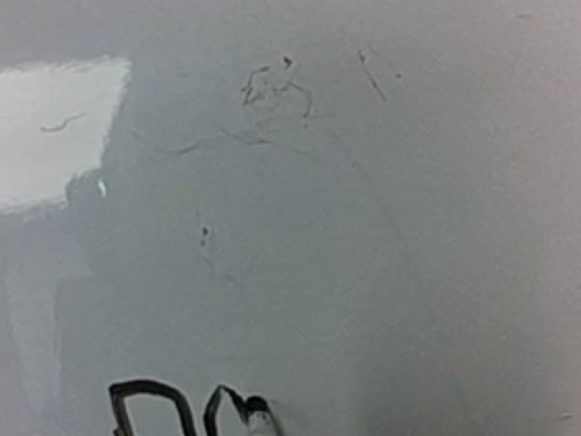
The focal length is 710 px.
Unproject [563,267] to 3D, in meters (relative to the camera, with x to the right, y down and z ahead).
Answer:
(0.061, 0.010, 0.153)

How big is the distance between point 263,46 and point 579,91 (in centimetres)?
7.0

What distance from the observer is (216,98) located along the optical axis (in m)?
0.14

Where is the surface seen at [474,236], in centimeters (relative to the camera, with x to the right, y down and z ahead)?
(3.9, 0.4, 14.9)

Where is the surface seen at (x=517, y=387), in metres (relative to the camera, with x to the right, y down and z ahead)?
(0.052, 0.038, 0.154)

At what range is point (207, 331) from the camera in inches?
5.62

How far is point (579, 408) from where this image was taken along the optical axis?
0.16 m

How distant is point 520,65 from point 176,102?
0.236 feet

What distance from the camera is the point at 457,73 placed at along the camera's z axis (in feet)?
0.47

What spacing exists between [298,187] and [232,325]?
0.03 meters

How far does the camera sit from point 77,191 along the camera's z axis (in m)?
0.14

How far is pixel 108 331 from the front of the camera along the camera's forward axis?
140 mm

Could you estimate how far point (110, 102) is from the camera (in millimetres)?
134

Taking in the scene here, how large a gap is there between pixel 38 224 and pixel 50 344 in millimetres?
25

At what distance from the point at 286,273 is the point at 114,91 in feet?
0.16

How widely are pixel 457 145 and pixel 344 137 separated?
2.4 centimetres

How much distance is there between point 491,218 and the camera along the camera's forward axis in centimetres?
14.9

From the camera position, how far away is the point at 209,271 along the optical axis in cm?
14.1
